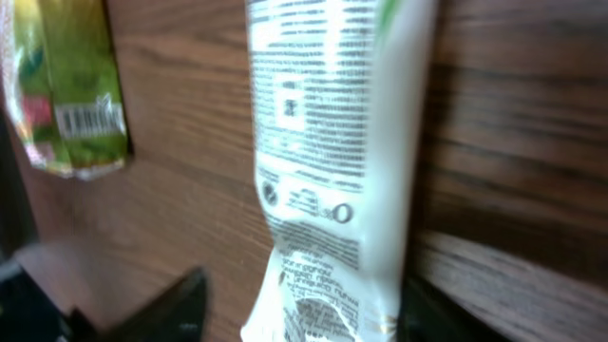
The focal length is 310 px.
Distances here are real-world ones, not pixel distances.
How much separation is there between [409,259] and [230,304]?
0.130 m

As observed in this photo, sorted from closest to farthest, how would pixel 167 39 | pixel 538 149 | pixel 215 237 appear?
pixel 538 149 → pixel 167 39 → pixel 215 237

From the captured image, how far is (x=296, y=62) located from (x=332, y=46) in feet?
0.040

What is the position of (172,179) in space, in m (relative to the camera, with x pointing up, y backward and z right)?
(-0.006, -0.201, -0.084)

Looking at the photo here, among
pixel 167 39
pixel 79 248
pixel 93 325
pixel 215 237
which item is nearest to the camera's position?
pixel 167 39

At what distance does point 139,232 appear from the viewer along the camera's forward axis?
25.2 centimetres

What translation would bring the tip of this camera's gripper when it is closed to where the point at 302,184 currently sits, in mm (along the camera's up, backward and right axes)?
(30, -4, 1)

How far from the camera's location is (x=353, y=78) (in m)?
0.086

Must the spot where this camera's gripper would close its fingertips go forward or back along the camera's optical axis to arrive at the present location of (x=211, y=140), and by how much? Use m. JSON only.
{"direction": "forward", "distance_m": 0.072}

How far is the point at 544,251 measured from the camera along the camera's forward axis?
9.1cm

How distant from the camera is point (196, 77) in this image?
0.161 meters

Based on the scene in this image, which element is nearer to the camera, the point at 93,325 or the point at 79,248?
the point at 79,248

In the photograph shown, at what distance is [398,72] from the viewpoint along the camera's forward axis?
0.277ft

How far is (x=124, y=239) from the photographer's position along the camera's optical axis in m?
0.275

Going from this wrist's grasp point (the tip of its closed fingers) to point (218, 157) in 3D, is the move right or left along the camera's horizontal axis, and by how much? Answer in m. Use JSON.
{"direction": "left", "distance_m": 0.044}

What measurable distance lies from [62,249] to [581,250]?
52.7cm

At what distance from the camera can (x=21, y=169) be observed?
431mm

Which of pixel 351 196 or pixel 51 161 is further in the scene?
pixel 51 161

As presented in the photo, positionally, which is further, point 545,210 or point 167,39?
point 167,39

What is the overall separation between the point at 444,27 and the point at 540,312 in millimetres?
93

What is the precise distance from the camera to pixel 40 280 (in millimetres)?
551

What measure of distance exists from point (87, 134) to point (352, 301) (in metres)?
0.197

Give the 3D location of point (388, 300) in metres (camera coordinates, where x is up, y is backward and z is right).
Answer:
(-0.040, -0.094, 0.027)

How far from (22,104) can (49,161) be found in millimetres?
35

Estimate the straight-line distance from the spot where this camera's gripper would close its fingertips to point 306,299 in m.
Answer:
0.012

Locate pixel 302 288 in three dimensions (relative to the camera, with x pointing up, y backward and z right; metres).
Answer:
(-0.040, -0.103, 0.000)

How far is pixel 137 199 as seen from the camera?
0.783ft
